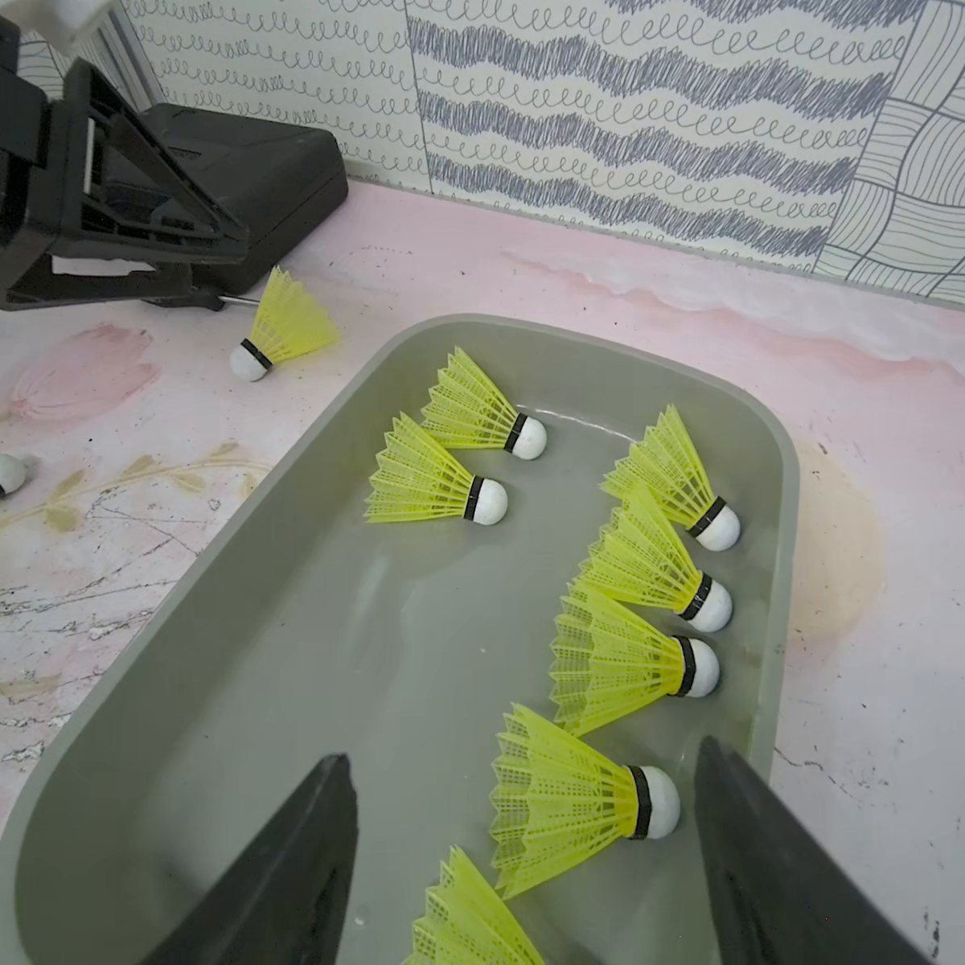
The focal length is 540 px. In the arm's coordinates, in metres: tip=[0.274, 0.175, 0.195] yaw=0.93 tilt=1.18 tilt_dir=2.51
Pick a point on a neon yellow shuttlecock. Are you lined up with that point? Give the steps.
Neon yellow shuttlecock: pixel (573, 802)
Going straight down, the gripper lands at: (527, 881)
Error right in the picture ≈ 0.018 m
Error up in the picture ≈ 0.023 m
Picture right, in the arm's axes = (cos(yaw), sin(yaw)) = (cos(0.93), sin(0.93)) = (0.598, 0.802)
Picture up, in the arm's axes = (-sin(yaw), cos(yaw)) = (-0.802, 0.598)
Move = error right * picture right + error up * picture up = 0.018 * (0.598, 0.802) + 0.023 * (-0.802, 0.598) = (-0.008, 0.028) m
Goal = tip + move = (0.274, 0.175) + (-0.008, 0.028) = (0.266, 0.203) m
Length of the move = sqrt((-0.008)^2 + 0.028^2) = 0.029 m
Lined up (within 0.02 m)? 0.029 >= 0.02, so no
